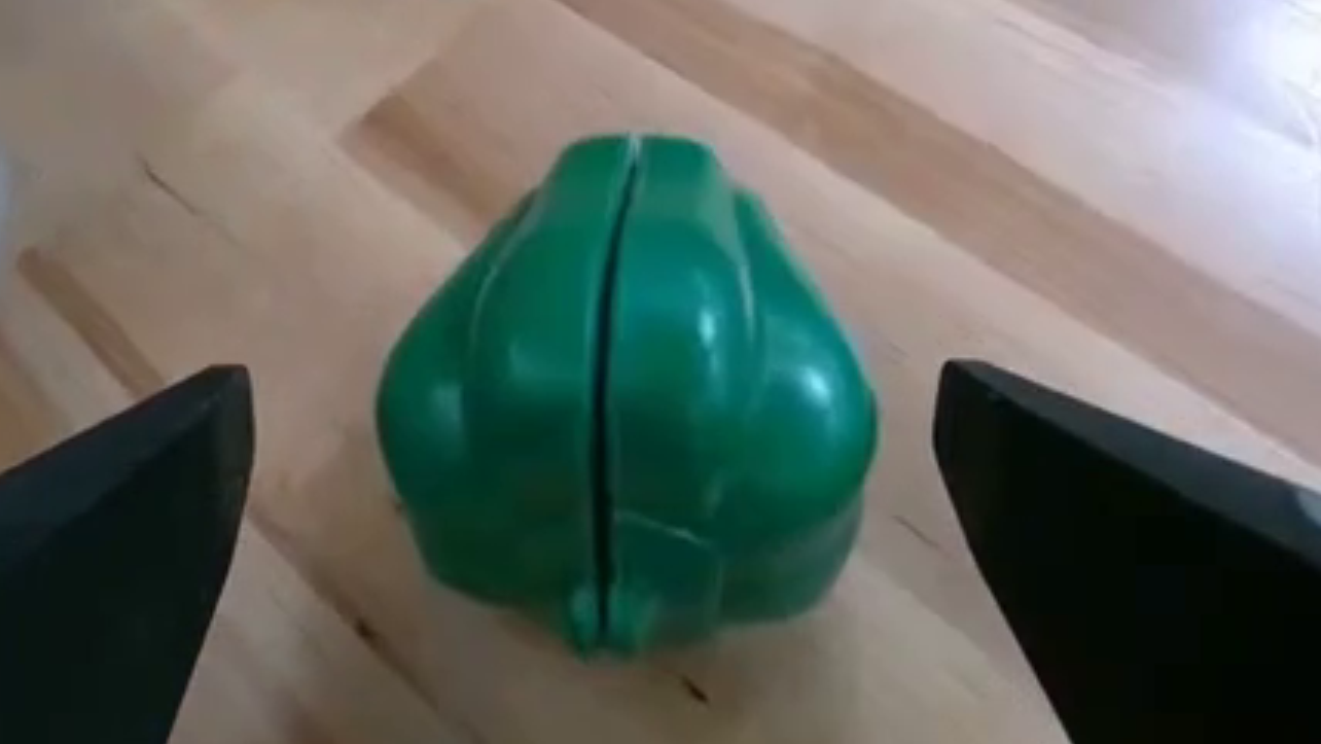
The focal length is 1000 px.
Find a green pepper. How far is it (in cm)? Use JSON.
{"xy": [625, 393], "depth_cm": 8.4}
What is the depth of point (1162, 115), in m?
0.15
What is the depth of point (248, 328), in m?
0.14
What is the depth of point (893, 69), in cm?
15.5
